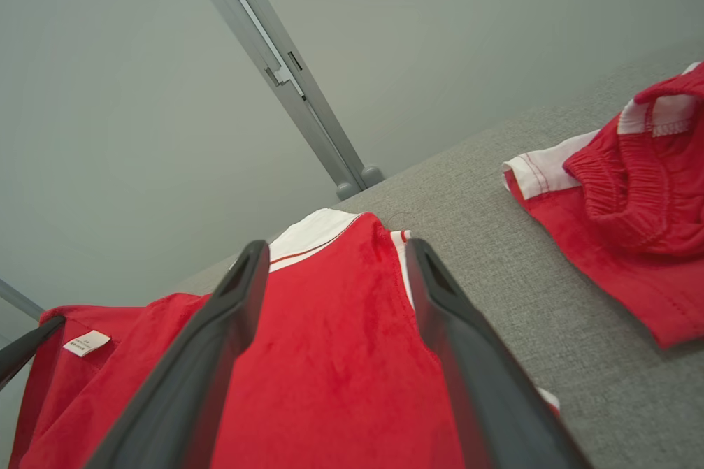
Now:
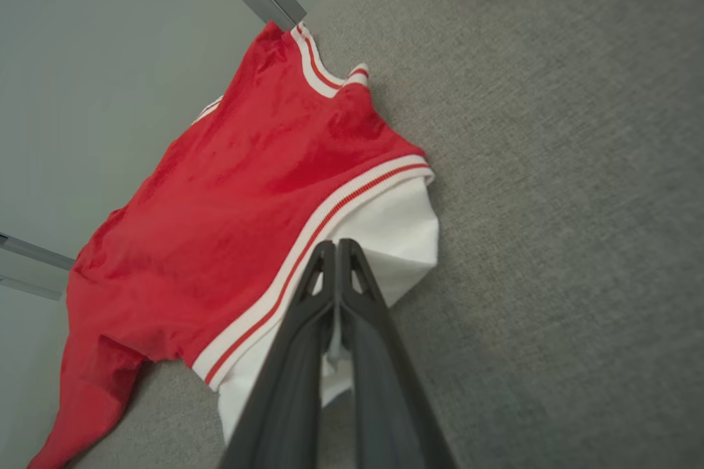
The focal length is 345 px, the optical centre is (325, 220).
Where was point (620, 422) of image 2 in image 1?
out of view
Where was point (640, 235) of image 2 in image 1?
out of view
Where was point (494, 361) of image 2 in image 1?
out of view
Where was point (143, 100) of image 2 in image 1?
[180, 194]
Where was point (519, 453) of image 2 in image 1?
out of view
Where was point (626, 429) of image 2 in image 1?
out of view
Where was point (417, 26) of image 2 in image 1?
[518, 337]
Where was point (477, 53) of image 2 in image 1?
[604, 445]
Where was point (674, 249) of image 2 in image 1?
out of view
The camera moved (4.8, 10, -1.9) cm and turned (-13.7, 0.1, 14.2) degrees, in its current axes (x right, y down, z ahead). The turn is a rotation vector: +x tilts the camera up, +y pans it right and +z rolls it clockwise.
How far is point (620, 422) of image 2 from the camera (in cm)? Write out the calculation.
Same point in image 1: out of view, so can't triangulate
Depth ≈ 8.6 cm
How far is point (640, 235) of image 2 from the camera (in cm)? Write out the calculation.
Same point in image 1: out of view, so can't triangulate
Depth ≈ 9.5 cm
